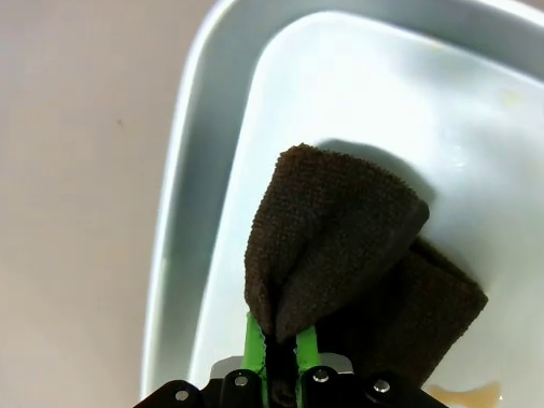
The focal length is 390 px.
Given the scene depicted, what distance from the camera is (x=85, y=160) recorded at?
0.19 metres

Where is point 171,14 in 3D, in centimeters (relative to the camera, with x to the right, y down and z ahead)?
(-4.4, -8.4, 15.7)

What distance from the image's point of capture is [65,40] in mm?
181

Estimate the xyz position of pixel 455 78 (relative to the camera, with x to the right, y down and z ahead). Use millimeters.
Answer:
(65, -45, 126)

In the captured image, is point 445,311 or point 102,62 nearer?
point 445,311

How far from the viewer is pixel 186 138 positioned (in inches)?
5.56

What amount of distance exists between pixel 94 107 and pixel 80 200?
5.3 cm

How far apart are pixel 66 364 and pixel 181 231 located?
18.5 centimetres

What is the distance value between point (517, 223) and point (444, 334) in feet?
0.17

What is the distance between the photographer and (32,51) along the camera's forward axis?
19.1cm

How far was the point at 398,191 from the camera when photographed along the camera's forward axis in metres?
0.12

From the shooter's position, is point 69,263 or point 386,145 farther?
point 69,263

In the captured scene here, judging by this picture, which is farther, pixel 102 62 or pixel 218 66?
pixel 102 62

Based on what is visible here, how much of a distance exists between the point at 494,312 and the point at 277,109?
12.1cm

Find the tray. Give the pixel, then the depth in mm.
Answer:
(199, 146), 147 mm

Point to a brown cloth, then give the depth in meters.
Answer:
(336, 244), 0.121 meters

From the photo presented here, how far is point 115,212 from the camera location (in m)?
0.19

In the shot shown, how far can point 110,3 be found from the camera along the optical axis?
16.6 centimetres

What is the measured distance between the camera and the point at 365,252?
0.12 meters
